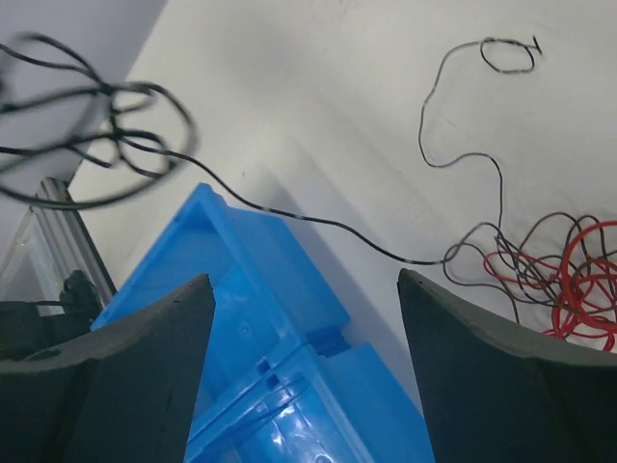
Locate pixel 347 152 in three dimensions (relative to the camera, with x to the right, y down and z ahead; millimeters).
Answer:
(36, -79, 354)

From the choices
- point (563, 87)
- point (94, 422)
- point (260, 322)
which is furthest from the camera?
point (260, 322)

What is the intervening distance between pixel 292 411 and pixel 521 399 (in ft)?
1.107

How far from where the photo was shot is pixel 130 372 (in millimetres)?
81

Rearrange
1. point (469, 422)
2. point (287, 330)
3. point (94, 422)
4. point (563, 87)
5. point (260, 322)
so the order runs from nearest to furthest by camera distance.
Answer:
point (94, 422), point (469, 422), point (287, 330), point (563, 87), point (260, 322)

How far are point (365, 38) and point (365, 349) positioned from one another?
0.285 metres

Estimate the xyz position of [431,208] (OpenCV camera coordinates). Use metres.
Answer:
(0.101, -0.023, 0.310)

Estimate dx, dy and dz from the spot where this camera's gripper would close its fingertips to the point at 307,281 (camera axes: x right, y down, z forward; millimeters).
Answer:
(-1, 22, 182)

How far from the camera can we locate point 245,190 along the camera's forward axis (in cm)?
42.0

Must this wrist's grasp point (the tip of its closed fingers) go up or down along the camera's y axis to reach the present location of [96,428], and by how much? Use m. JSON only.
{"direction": "down", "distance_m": 0.018}

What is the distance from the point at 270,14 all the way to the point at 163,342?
0.421 metres

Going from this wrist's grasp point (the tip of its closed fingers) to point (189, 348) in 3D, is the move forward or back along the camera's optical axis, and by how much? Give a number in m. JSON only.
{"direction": "back", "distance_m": 0.031}

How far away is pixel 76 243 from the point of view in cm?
60.7

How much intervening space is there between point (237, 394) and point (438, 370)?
7.61 inches

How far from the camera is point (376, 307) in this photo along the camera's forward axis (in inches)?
13.04

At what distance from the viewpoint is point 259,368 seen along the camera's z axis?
256 millimetres

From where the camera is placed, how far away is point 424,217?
313mm

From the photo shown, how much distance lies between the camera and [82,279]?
57.8cm

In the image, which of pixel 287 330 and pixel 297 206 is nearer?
pixel 287 330

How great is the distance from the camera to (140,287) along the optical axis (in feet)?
1.145

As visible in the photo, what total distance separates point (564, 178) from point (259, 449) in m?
0.368

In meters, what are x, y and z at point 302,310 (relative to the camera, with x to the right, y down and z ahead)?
(-0.006, 0.056, 0.289)

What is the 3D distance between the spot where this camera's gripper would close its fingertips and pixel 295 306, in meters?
0.140

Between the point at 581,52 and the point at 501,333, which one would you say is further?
the point at 581,52

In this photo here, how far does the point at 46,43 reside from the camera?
21.13 inches

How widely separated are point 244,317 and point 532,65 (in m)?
0.345

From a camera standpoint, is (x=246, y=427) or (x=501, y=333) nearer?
(x=501, y=333)
